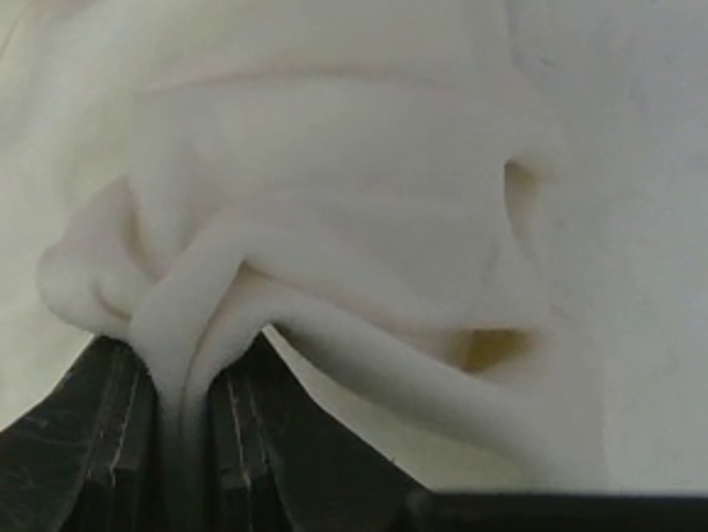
I want to know how far the surface at column 358, row 342 is from the camera. I need it in centimetres. Answer in JSON.
=> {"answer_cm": 14.0}
I want to know how far the surface at column 30, row 442 is from the camera. I need it in centimetres. Answer in JSON.
=> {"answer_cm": 8.9}
I want to know how far the surface at column 672, row 376 is from the camera. I need it in centimetres. Answer in JSON.
=> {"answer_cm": 30.0}
